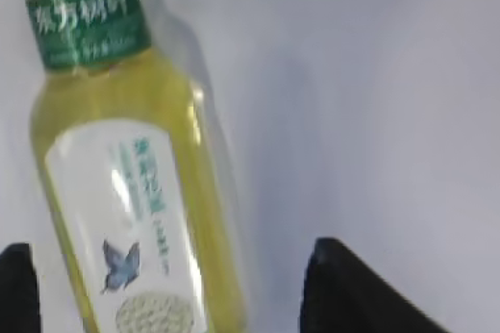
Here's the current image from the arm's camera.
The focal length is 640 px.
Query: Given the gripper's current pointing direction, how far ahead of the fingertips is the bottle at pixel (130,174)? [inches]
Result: 3.6 inches forward.
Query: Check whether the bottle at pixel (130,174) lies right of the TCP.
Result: No.
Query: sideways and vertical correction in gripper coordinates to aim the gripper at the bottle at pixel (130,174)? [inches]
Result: 0.4 inches left and 1.3 inches down.
